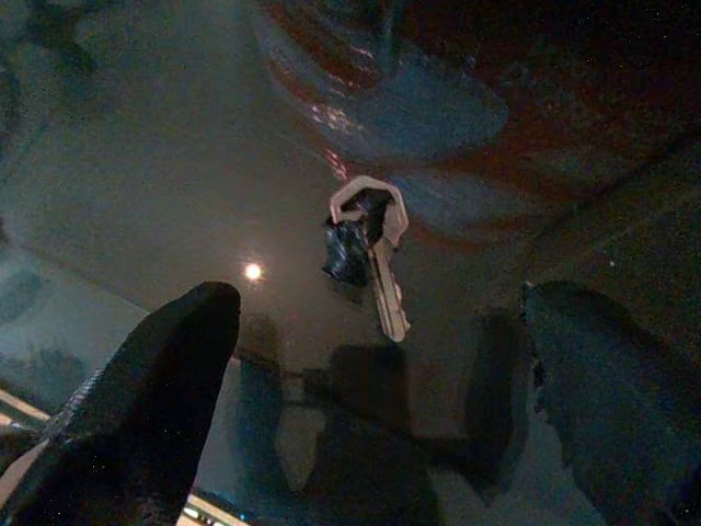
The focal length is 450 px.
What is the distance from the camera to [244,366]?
131mm

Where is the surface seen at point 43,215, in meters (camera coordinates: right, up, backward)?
(-0.106, 0.015, -0.152)

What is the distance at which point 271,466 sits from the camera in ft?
0.401

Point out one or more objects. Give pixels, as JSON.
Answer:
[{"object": "keys", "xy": [385, 287]}]

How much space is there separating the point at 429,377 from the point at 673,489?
0.239 feet

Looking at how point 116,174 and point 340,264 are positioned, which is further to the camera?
point 116,174

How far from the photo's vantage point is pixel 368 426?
0.125 meters

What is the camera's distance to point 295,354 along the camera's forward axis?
131 mm

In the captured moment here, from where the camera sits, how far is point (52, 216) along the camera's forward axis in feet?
0.497

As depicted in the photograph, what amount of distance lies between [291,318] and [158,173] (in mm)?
73

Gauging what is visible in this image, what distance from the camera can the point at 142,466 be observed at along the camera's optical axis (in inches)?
2.45

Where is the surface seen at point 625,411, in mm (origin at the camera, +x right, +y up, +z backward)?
(42, -23, -67)

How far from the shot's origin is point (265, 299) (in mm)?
138

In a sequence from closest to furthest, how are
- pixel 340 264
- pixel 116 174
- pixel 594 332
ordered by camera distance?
pixel 594 332 < pixel 340 264 < pixel 116 174

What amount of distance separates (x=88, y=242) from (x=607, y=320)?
5.96 inches

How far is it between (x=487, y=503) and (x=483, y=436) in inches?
0.66

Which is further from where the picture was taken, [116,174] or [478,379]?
[116,174]

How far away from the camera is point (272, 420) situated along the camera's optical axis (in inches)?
4.95
